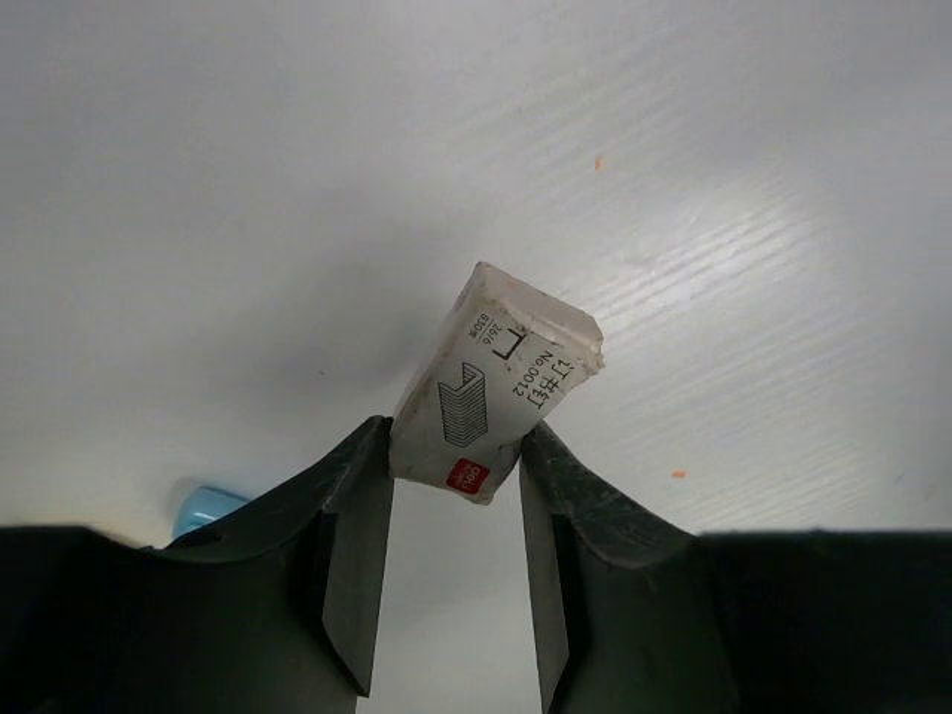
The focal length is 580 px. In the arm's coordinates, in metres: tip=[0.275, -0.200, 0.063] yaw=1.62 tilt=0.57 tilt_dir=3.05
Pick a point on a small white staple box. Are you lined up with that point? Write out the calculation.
Small white staple box: pixel (499, 380)
Where the gripper would land: (457, 428)
Offset right in the image ≈ 0.008 m
Offset up in the image ≈ 0.021 m
Image right, in the arm's axes = (cos(yaw), sin(yaw)) = (cos(1.62), sin(1.62)) = (-0.049, 0.999)
Image up, in the arm's axes = (-sin(yaw), cos(yaw)) = (-0.999, -0.049)
Move = offset right · image right + offset up · image up = 0.008 · (-0.049, 0.999) + 0.021 · (-0.999, -0.049) = (-0.021, 0.007) m
Goal = tip + move = (0.275, -0.200) + (-0.021, 0.007) = (0.254, -0.193) m
Distance to move = √((-0.021)² + 0.007²) = 0.022 m
Lined up (within 0.02 m)? 0.022 ≥ 0.02, so no
